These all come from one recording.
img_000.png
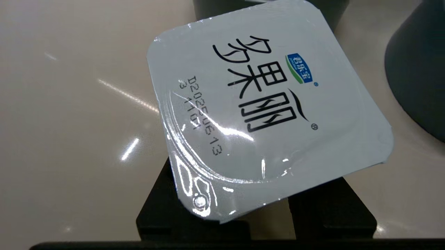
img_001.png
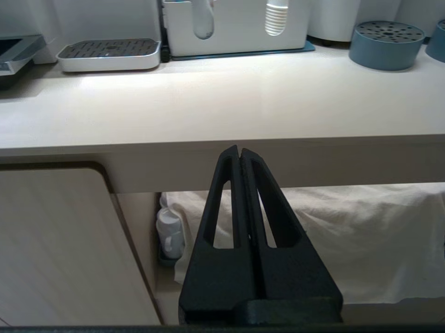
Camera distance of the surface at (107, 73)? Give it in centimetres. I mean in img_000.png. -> about 17.9 centimeters
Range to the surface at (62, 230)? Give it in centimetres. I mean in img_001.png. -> about 51.7 centimeters
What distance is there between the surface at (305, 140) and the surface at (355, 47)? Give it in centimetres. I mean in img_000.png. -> about 14.5 centimeters
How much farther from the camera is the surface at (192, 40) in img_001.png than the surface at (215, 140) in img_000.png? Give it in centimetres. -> 52.2 centimeters
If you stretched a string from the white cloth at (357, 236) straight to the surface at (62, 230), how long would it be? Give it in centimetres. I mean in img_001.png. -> about 63.9 centimeters
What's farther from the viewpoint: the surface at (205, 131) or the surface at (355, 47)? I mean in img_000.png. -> the surface at (355, 47)
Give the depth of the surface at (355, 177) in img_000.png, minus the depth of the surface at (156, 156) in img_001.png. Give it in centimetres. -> -28.5 centimeters
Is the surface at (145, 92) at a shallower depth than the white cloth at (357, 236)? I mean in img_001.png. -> yes
